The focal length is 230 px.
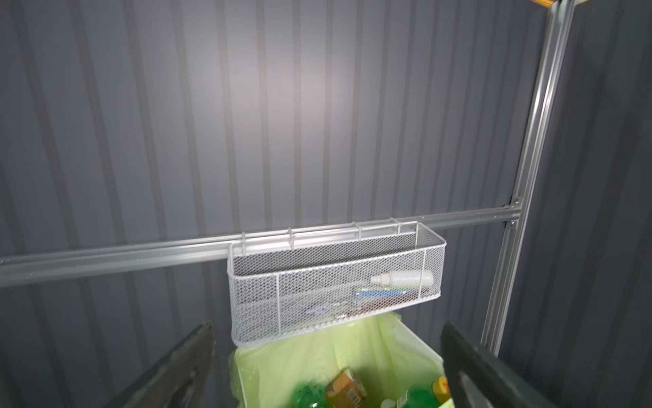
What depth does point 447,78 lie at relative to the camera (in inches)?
19.39

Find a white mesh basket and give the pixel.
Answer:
(331, 278)

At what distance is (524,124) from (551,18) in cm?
22.8

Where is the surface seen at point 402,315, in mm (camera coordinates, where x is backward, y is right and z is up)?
(-620, 207, -282)

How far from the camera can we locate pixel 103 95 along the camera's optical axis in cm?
31.2

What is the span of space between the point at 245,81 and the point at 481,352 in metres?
0.41

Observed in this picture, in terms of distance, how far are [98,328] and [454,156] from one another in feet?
2.50

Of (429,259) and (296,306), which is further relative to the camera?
(429,259)

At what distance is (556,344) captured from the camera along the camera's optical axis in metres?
0.62

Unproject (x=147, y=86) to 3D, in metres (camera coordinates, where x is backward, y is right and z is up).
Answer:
(-0.326, -0.255, 0.157)

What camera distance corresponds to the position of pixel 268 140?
1.302 ft

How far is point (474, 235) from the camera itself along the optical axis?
646 mm

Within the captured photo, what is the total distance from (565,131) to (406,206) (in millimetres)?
438

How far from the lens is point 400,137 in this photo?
0.49 metres

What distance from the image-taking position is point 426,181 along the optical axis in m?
0.54

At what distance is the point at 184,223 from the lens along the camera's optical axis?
1.254 ft

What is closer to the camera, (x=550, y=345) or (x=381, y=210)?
(x=381, y=210)

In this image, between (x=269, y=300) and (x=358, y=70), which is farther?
(x=358, y=70)
